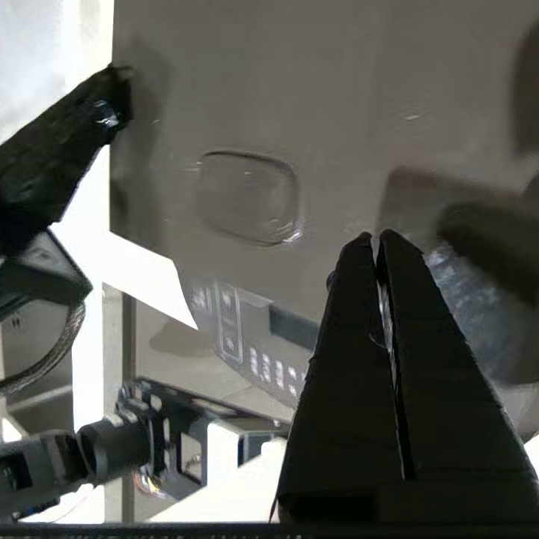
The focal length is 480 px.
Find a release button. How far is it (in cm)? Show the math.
Pixel: (247, 196)
Edges: (244, 242), (249, 153)
Size in pixels = sqrt((249 - 244)^2 + (242 - 153)^2) = 89 px
Actual size: about 4.3 cm
Distance from the camera = focal length * actual size / size in pixels = 480 * 4.3 / 89 = 23.2 cm
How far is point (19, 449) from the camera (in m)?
0.529
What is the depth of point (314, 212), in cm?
20.7
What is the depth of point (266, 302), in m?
0.239
